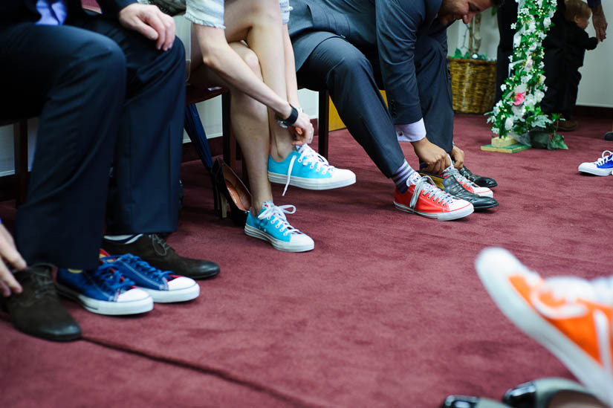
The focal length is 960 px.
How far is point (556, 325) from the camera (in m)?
1.636
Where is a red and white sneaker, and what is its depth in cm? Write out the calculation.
Pixel: (431, 201)
Opposite edges: (394, 193), (472, 211)
Size in the image = √((472 - 394)² + (211 - 193)²) = 80 px
Physical size ≈ 25.5 cm
Depth = focal length × physical size / size in the image = 960 × 25.5 / 80 = 306.0 cm
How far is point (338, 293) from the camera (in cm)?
231.2
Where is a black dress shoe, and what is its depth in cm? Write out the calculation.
Pixel: (163, 256)
Opposite edges: (102, 240), (217, 273)
Size in the image = √((217 - 102)² + (273 - 240)²) = 120 px
Physical size ≈ 29.3 cm
Depth = focal length × physical size / size in the image = 960 × 29.3 / 120 = 234.4 cm
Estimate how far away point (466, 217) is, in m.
3.056
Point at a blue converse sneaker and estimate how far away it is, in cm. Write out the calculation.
Pixel: (154, 279)
Opposite edges: (100, 255), (195, 297)
Size in the image = √((195 - 100)² + (297 - 255)²) = 104 px
Physical size ≈ 24.4 cm
Depth = focal length × physical size / size in the image = 960 × 24.4 / 104 = 225.2 cm
